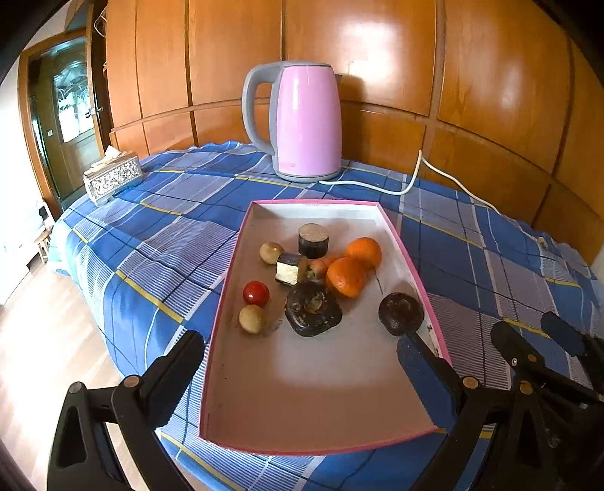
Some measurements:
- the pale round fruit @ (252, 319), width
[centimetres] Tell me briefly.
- Best guess: 2.3 cm.
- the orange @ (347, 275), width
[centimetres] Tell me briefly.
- Best guess: 3.7 cm.
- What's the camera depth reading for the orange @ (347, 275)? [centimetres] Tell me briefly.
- 20.9 cm, roughly.
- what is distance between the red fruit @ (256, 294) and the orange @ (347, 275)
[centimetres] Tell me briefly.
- It comes to 8.4 cm.
